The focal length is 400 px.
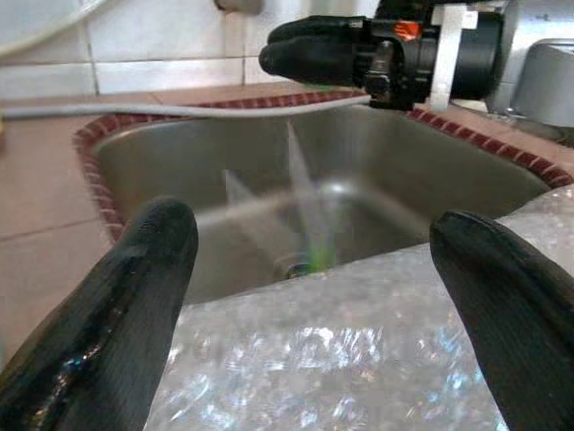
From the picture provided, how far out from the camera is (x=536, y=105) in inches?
8.02

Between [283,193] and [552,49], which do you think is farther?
[283,193]

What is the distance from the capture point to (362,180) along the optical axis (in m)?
0.610

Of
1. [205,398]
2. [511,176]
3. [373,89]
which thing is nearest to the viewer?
[205,398]

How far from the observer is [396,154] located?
566 mm

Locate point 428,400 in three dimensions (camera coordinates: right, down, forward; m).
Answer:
(0.046, 0.060, 0.126)

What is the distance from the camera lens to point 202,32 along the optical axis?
0.501 meters

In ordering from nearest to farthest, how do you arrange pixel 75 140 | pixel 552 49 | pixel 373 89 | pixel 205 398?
pixel 205 398 → pixel 552 49 → pixel 373 89 → pixel 75 140

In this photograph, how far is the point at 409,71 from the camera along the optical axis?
0.730ft

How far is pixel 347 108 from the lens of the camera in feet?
1.821

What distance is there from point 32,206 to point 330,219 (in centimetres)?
39.1

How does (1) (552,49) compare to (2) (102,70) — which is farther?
(2) (102,70)

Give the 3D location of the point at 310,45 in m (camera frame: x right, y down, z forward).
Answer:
(0.014, -0.104, 0.243)

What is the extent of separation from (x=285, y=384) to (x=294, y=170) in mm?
470

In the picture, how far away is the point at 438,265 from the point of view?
0.103 m

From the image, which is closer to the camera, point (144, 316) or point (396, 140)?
point (144, 316)

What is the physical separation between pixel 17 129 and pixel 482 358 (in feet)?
1.383

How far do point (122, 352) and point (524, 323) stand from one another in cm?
6.9

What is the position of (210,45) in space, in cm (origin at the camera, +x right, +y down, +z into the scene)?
(-10.0, -22.0, 51.4)

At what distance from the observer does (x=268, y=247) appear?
0.512 m

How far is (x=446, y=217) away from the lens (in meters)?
0.105

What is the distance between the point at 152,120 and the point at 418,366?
39.0 cm

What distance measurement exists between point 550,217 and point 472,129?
27.3cm
